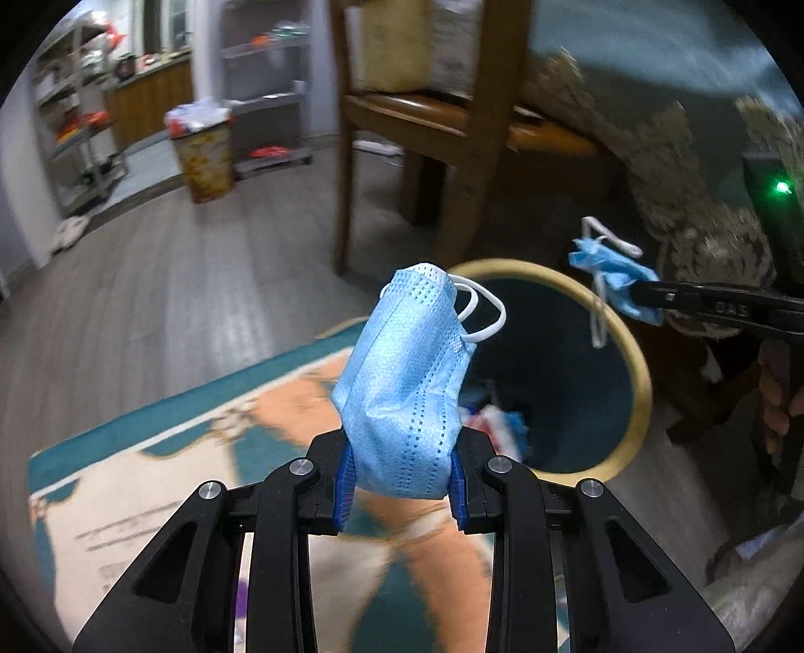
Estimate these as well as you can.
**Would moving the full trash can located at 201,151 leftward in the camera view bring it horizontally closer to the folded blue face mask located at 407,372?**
No

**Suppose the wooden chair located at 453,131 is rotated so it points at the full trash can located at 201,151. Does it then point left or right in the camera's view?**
Left

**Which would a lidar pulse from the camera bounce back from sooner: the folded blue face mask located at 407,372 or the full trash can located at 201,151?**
The folded blue face mask

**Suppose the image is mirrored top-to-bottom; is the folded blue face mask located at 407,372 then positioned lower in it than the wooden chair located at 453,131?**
No

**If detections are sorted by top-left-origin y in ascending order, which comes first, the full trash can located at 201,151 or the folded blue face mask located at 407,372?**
The full trash can

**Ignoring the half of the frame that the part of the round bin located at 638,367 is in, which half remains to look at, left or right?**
Left

